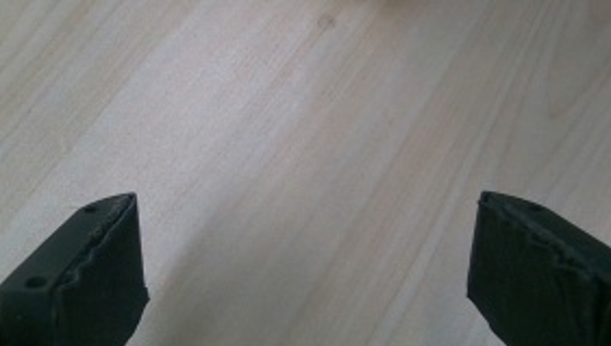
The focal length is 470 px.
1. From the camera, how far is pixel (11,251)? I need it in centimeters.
12.5 cm
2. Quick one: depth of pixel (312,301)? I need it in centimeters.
13.7 cm
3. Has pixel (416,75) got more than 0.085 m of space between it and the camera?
yep
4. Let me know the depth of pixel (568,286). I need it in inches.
2.8 in
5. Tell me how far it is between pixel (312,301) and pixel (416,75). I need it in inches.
3.3 in
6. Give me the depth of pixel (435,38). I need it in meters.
0.169 m
